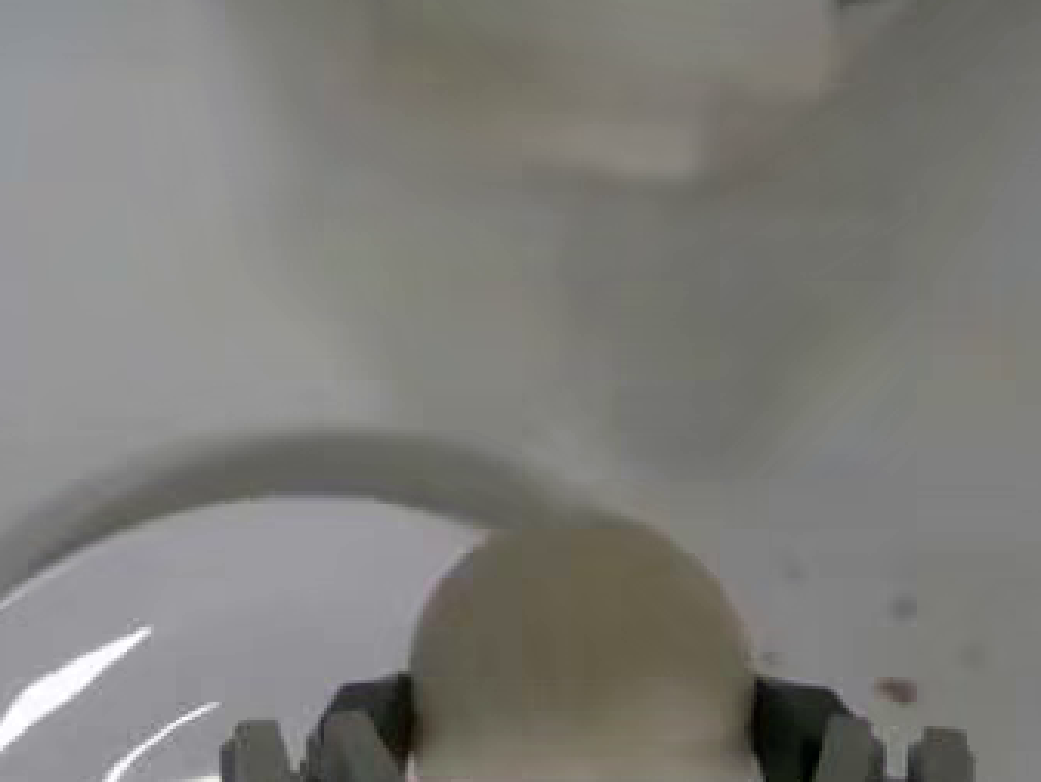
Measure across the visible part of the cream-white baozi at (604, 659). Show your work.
Actual size ~ 7.7 cm
Endpoints: (409, 659), (752, 659)
Size in the image = 752 - 409 = 343 px
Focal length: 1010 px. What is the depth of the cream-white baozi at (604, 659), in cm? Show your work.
Distance = focal length * actual size / size in the image = 1010 * 7.7 / 343 = 22.7 cm
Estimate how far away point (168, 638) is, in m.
0.331
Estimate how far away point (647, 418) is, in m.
0.367
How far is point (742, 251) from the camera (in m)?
0.377
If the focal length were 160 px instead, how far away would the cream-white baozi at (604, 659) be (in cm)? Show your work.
Distance = focal length * actual size / size in the image = 160 * 7.7 / 343 = 3.6 cm
